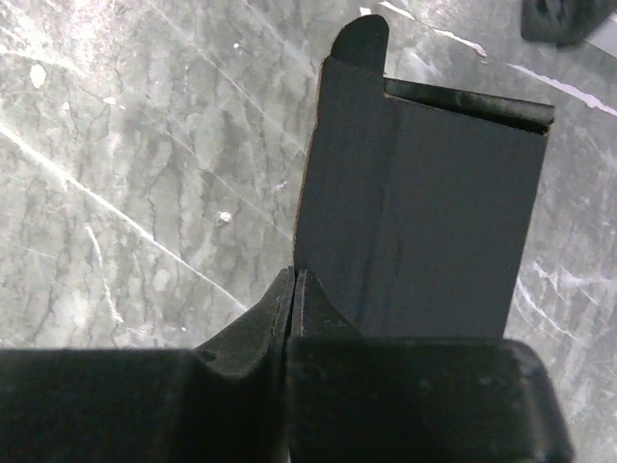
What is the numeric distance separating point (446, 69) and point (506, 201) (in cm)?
7.1

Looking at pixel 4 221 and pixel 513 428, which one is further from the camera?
pixel 4 221

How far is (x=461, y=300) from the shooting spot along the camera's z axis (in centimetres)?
21.1

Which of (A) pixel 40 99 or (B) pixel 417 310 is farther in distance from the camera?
(B) pixel 417 310

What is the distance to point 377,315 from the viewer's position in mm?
199

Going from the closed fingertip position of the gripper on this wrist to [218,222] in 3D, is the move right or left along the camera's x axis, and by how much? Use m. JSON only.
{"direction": "left", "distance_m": 0.038}

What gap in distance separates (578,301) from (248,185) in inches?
7.59

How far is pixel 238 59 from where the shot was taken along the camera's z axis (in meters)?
0.18

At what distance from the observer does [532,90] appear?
8.18 inches

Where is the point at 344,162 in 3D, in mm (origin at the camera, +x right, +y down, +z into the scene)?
(16, -30, 182)

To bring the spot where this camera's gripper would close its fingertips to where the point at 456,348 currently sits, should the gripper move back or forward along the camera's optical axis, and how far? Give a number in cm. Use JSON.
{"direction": "back", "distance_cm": 11.6}

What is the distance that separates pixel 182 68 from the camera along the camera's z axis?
18.0cm

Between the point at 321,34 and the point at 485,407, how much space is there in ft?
0.61

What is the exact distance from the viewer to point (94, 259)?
0.609 feet

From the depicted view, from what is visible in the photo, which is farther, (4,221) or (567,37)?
(4,221)

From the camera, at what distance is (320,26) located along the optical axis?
18.7 cm

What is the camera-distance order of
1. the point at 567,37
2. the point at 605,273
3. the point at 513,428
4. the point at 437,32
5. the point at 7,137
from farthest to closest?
the point at 605,273
the point at 437,32
the point at 7,137
the point at 567,37
the point at 513,428

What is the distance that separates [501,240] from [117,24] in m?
0.20

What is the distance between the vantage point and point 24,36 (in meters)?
0.17

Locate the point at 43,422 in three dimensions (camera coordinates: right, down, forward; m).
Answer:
(-0.019, 0.014, 0.031)

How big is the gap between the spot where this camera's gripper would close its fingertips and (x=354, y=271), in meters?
0.05

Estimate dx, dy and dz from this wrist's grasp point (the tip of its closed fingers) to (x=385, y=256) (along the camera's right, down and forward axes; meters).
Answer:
(0.039, -0.007, 0.045)

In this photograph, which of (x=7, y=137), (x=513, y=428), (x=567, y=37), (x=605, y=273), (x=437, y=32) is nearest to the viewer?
(x=513, y=428)

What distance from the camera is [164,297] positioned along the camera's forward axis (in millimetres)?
193

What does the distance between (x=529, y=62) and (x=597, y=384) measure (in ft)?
0.61

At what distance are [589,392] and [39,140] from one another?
0.31 metres

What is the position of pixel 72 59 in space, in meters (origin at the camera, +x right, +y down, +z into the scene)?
(-0.098, -0.071, 0.173)
